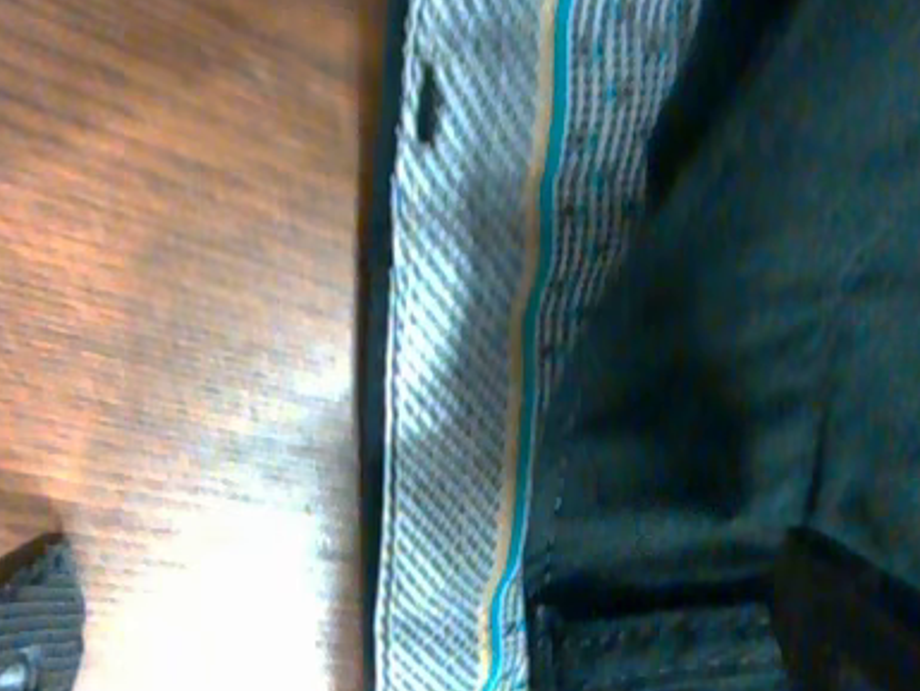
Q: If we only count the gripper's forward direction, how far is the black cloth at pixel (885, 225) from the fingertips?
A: Along where the gripper points, the separation between its tips and the black cloth at pixel (885, 225) is 44 mm.
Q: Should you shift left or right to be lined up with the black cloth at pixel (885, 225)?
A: To center on the black cloth at pixel (885, 225), the arm must translate right.
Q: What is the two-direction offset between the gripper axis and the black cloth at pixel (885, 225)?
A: Aligning the claw with the black cloth at pixel (885, 225) in the gripper frame takes 72 mm right and 29 mm up.
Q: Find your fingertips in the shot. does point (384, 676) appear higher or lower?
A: Point (384, 676) is lower in the shot.
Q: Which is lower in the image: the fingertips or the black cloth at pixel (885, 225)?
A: In the image, the fingertips appear lower than the black cloth at pixel (885, 225).
